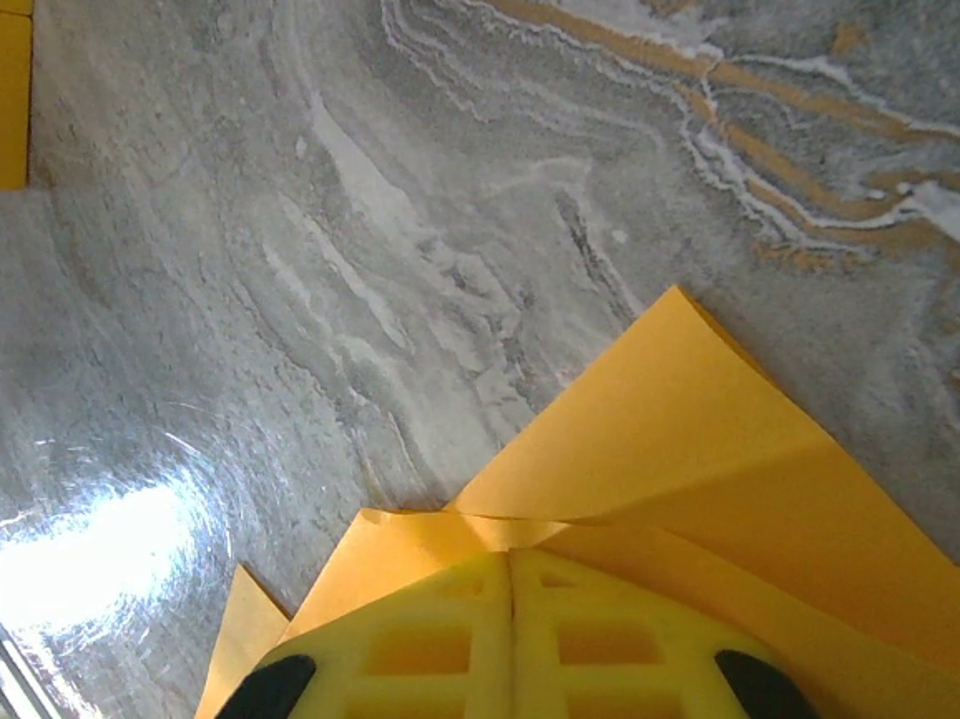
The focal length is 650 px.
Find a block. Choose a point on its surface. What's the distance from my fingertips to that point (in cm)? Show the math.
Where the fingertips would meet: pixel (516, 583), depth ~ 9.3 cm
Block: pixel (2, 34), depth ~ 12.9 cm
Forward = object depth - fingertip depth = 12.9 - 9.3 = 3.6 cm
Right of the fingertips ~ -10.2 cm
Down from the fingertips ~ -9.6 cm
Straight-line distance = sqrt(forward**2 + right**2 + down**2) = sqrt(3.6**2 + (-10.2)**2 + (-9.6)**2) = 14.5 cm
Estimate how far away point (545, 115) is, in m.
0.076
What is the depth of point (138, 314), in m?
0.134
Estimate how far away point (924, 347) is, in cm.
6.0
